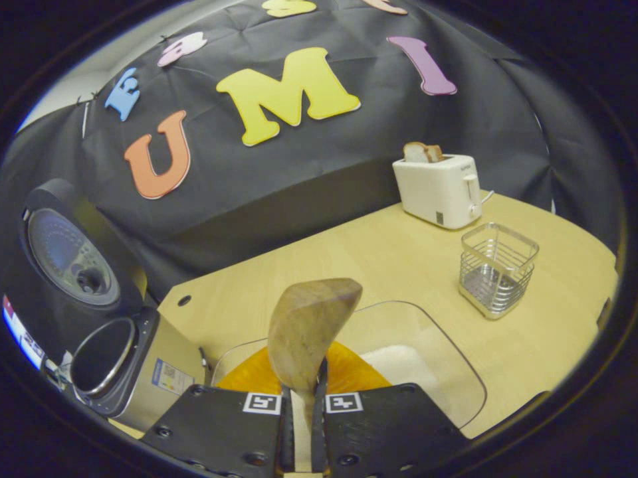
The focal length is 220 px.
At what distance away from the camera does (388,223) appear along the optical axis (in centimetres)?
58.0

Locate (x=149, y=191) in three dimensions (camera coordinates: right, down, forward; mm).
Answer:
(-574, -207, 577)

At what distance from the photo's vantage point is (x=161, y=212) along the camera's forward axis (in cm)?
59.9

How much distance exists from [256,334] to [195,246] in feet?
1.611

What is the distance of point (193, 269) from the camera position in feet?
2.340

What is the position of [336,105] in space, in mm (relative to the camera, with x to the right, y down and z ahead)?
(59, -421, 504)

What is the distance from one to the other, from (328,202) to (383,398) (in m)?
0.612

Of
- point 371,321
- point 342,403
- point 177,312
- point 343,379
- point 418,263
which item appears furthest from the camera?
point 177,312

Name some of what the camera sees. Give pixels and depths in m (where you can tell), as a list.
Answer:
- toaster [436, 190]: 0.416 m
- wooden spoon [304, 332]

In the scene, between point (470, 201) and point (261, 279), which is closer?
point (470, 201)

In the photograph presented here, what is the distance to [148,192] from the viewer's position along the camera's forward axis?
1.897ft

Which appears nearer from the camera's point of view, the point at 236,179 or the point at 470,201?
the point at 470,201

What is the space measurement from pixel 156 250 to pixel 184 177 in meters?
0.350

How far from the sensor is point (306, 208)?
645 millimetres

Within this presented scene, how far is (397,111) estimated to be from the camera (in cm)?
50.3

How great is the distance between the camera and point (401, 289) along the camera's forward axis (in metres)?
0.342

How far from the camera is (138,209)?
1.952ft

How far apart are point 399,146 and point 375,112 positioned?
5.14 inches
